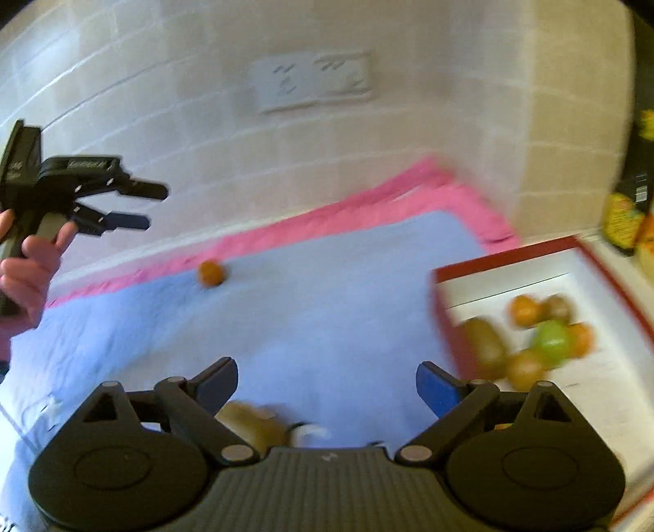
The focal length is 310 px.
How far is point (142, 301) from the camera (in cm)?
41.6
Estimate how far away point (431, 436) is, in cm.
6.2
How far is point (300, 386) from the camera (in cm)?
29.6
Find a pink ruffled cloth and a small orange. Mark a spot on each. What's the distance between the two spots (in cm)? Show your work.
Pink ruffled cloth: at (423, 189), depth ≈ 47.9 cm
Small orange: at (212, 274), depth ≈ 41.2 cm
Difference in the image plane ≈ 35.6 cm
Depth difference = 47.9 - 41.2 = 6.7 cm
Total distance = √(difference in the image plane² + depth difference²) = √(35.6² + 6.7²) = 36.2 cm
